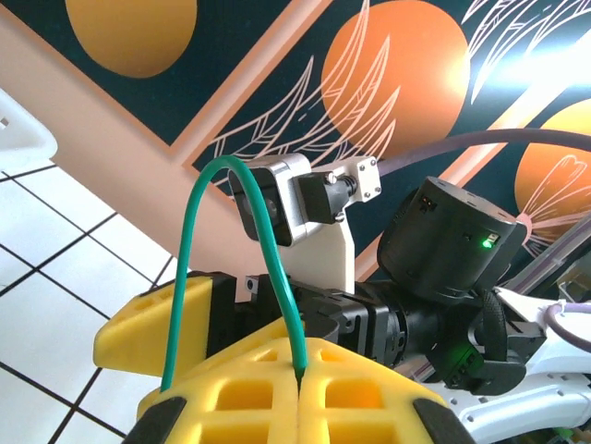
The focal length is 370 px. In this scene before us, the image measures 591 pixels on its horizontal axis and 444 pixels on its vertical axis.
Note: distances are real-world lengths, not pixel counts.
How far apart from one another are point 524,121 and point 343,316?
59.8cm

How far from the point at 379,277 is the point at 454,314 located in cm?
40.4

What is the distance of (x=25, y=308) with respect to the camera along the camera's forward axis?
0.303m

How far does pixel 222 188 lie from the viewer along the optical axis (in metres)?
0.584

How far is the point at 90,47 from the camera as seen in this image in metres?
0.515

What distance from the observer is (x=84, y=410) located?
0.276 metres

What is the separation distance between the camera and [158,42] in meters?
0.518

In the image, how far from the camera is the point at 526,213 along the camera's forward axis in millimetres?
631

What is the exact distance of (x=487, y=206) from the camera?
21.4cm

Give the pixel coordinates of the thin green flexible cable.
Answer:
(267,230)

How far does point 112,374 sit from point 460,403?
305 millimetres

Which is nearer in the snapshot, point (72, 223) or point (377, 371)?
point (377, 371)

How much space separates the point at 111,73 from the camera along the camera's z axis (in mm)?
527

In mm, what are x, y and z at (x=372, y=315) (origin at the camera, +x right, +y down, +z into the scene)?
(34, 39, 155)

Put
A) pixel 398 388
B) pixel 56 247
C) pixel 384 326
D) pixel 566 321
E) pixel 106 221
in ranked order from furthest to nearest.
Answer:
1. pixel 106 221
2. pixel 56 247
3. pixel 566 321
4. pixel 384 326
5. pixel 398 388

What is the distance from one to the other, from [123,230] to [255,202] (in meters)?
0.479

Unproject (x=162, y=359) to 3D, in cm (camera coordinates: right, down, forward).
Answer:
(-6.5, 6.7, 18.0)

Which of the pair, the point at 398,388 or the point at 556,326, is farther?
the point at 556,326
